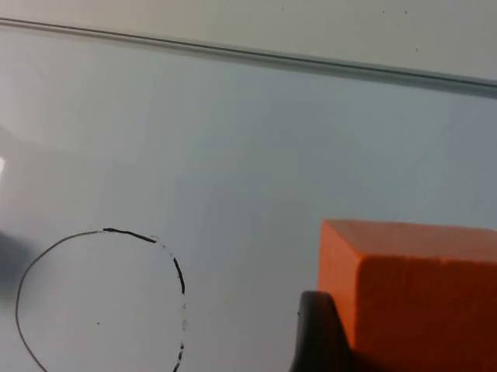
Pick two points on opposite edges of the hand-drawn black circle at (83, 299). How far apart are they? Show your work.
Real size ≈ 13.7 cm
Edge pixels: (16, 299), (185, 299)
Apparent size = 185 - 16 = 169 px
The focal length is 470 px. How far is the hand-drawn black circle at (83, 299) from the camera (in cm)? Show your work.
Depth = focal length × real size / apparent size = 470 × 13.7 / 169 = 38.1 cm
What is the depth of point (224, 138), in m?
0.408
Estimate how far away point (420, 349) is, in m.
0.092
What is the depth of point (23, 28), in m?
0.462
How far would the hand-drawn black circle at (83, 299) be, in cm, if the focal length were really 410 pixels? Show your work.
Depth = focal length × real size / apparent size = 410 × 13.7 / 169 = 33.2 cm
